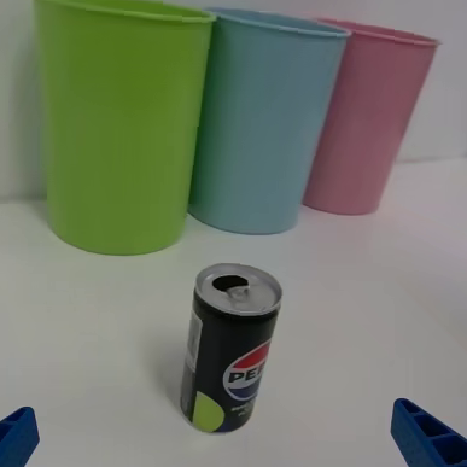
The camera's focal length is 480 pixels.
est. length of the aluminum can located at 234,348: 0.112 m.
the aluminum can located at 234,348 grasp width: 0.050 m.
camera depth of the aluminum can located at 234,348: 0.273 m.
